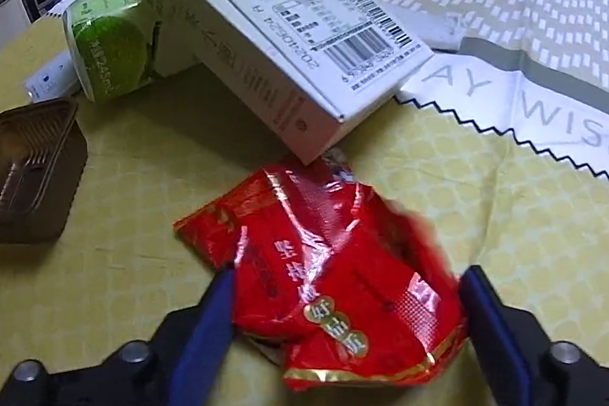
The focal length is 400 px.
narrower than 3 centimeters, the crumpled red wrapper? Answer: No.
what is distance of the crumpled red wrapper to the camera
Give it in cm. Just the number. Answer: 10.9
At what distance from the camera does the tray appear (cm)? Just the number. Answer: 15.3
